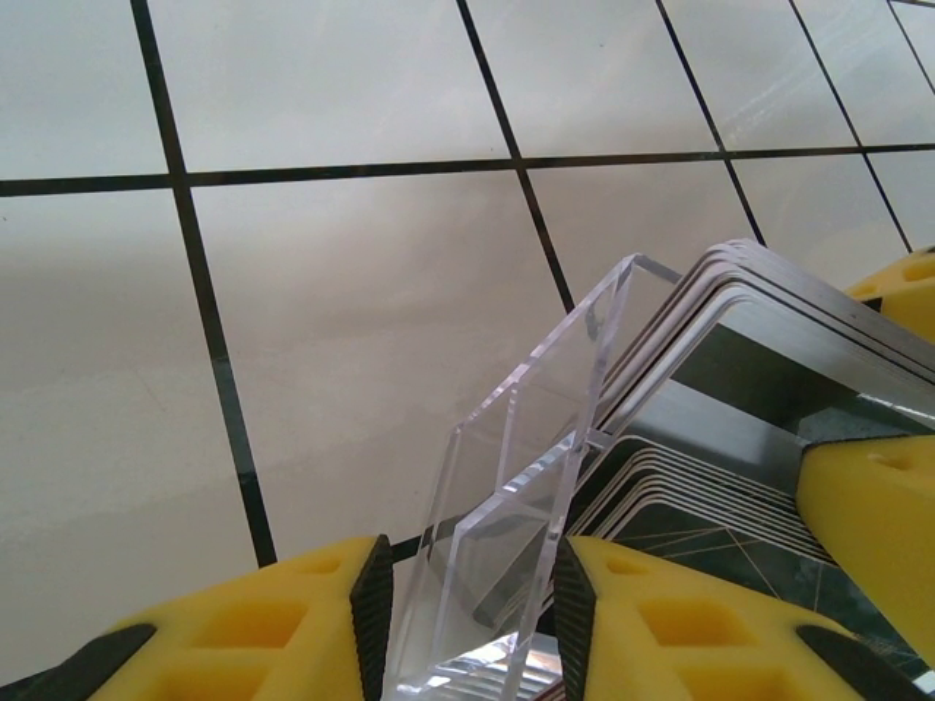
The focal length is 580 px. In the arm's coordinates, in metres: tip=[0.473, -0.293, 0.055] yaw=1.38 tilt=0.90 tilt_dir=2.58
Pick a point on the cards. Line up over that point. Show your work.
Cards: pixel (731, 367)
Spot straight below the gripper: (389, 565)
Gap right in the picture ≈ 0.039 m
Gap up in the picture ≈ 0.032 m
Picture right, in the arm's axes = (cos(yaw), sin(yaw)) = (cos(1.38), sin(1.38)) = (0.190, 0.982)
Picture up, in the arm's axes = (-sin(yaw), cos(yaw)) = (-0.982, 0.190)
Move = gap right × picture right + gap up × picture up = 0.039 × (0.190, 0.982) + 0.032 × (-0.982, 0.190) = (-0.024, 0.044) m
Target = tip + move = (0.473, -0.293) + (-0.024, 0.044) = (0.449, -0.249) m
Distance to move = √((-0.024)² + 0.044²) = 0.050 m
Lined up to begin with (within 0.02 m)? 0.050 ≥ 0.02, so no
